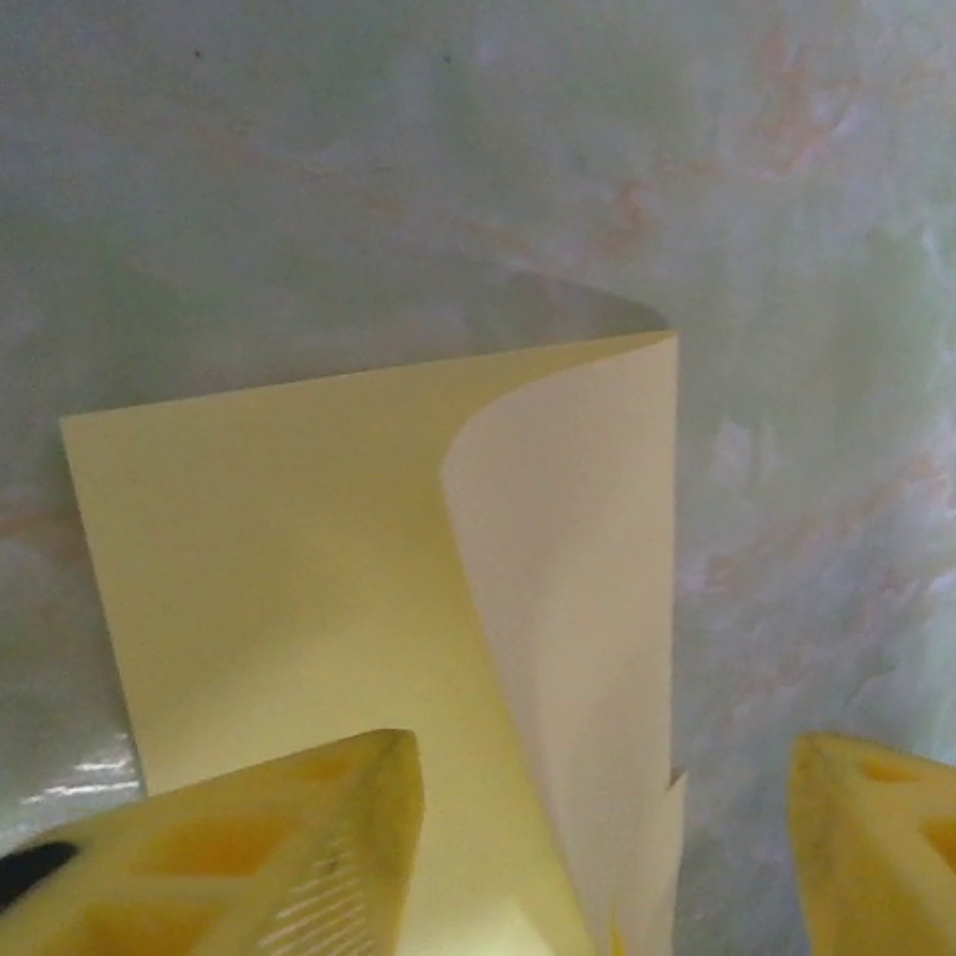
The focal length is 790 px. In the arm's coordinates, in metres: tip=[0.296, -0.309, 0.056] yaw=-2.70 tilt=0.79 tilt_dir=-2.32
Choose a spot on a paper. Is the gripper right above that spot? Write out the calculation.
Paper: at (295, 576)
Where the gripper would land: (437, 624)
Offset right in the image ≈ -0.020 m
Offset up in the image ≈ 0.013 m
Image right, in the arm's axes = (cos(yaw), sin(yaw)) = (cos(-2.70), sin(-2.70)) = (-0.904, -0.427)
Image up, in the arm's axes = (-sin(yaw), cos(yaw)) = (0.427, -0.904)
Move = offset right × image right + offset up × image up = -0.020 × (-0.904, -0.427) + 0.013 × (0.427, -0.904) = (0.024, -0.003) m
Target = tip + move = (0.296, -0.309) + (0.024, -0.003) = (0.320, -0.312) m
Length of the move = √(0.024² + (-0.003)²) = 0.024 m
Lined up (within 0.02 m)? 0.024 ≥ 0.02, so no
